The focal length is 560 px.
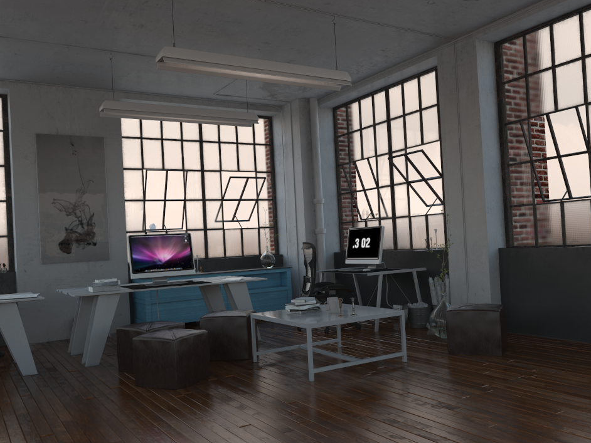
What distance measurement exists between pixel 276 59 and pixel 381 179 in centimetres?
232

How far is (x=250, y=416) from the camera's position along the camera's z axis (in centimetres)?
345

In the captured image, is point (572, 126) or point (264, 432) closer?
point (264, 432)

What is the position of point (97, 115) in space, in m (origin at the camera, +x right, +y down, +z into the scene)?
(-2.64, -1.41, 7.40)

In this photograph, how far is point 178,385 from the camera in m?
4.22

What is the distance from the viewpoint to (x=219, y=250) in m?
8.55

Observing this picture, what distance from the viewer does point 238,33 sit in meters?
5.76

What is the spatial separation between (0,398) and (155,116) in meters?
3.28

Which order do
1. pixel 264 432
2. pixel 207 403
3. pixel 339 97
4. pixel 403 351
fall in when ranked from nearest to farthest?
pixel 264 432
pixel 207 403
pixel 403 351
pixel 339 97

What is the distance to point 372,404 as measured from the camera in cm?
360

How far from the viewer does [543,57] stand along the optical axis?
18.9ft

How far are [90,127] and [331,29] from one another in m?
3.53

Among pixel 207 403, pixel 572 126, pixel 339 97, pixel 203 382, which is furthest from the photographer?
pixel 339 97

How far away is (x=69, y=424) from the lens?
11.4ft

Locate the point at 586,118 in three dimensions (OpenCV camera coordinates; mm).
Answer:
(2768, -983, 5356)

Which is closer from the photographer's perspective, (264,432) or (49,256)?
(264,432)

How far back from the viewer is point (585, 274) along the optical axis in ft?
17.2

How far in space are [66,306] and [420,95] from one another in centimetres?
529

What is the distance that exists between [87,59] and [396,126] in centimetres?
399

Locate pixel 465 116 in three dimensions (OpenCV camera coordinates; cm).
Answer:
(187, -116, 620)

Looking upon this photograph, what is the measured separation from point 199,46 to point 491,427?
4755 millimetres

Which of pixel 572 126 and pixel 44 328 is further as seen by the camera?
pixel 44 328

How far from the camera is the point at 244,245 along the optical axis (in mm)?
8782
